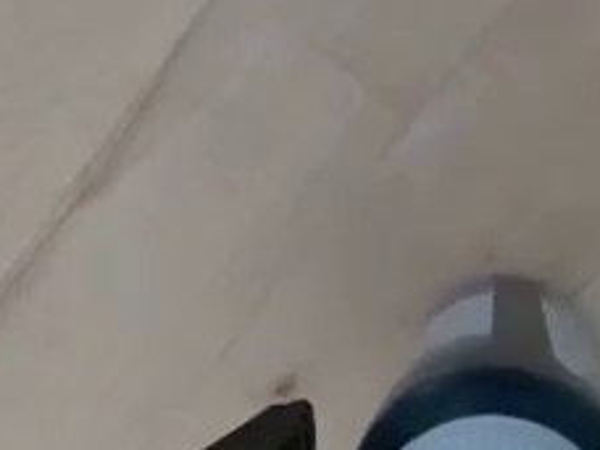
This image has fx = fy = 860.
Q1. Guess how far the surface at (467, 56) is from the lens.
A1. 16.4 cm.

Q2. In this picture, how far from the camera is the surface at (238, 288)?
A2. 18.0 cm.

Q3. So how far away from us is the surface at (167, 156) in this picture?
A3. 18.0 cm.

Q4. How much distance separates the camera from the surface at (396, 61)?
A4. 16.7 cm.

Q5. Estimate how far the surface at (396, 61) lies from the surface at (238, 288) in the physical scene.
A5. 5.6 cm.

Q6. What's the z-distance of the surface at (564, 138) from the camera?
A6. 16.1 cm.

